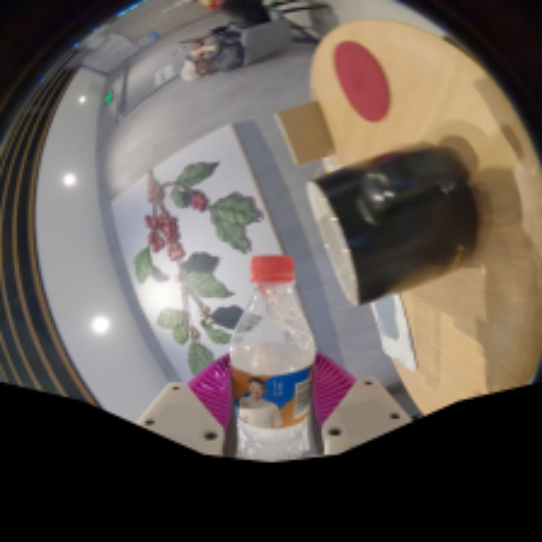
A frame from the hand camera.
The distance between the lens and point (235, 289) is 136 centimeters.
In the depth comparison of point (361, 274) and point (414, 352), the closer one is point (361, 274).
Straight-line distance, point (434, 158) to point (361, 274): 9 centimeters.
Point (245, 255) sits 131 centimeters from the camera.
